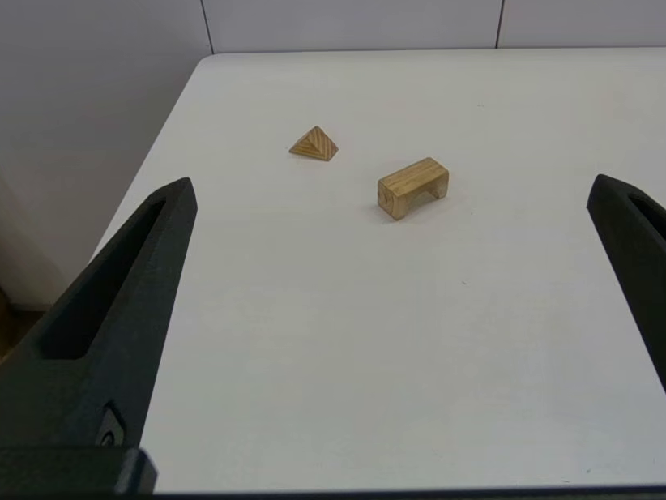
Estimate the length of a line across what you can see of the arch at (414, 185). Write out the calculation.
True size ≈ 7.0 cm
Opposite edges: (378, 205), (446, 169)
Size in pixels = sqrt((446 - 378)^2 + (205 - 169)^2) = 77 px
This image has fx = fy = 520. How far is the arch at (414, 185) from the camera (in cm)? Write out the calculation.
Distance from the camera = focal length * true size / size in pixels = 520 * 7.0 / 77 = 47.3 cm
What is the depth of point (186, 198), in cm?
11.6
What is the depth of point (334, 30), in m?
0.712
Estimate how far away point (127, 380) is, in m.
0.080
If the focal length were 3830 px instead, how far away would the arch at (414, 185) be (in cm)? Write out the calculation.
Distance from the camera = focal length * true size / size in pixels = 3830 * 7.0 / 77 = 348.2 cm
